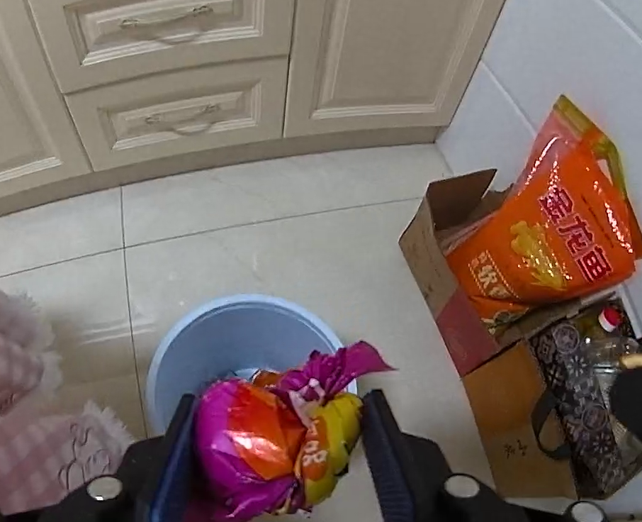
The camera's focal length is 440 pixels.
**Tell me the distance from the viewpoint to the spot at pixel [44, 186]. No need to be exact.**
Roughly 79cm.

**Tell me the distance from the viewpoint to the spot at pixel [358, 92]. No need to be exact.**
Roughly 85cm.

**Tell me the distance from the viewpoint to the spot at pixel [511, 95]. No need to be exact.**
Roughly 77cm.

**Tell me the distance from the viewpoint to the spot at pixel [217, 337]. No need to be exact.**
Roughly 58cm.

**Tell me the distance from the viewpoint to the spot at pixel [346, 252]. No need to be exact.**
Roughly 90cm.

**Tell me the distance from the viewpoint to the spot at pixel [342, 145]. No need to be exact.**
Roughly 100cm.

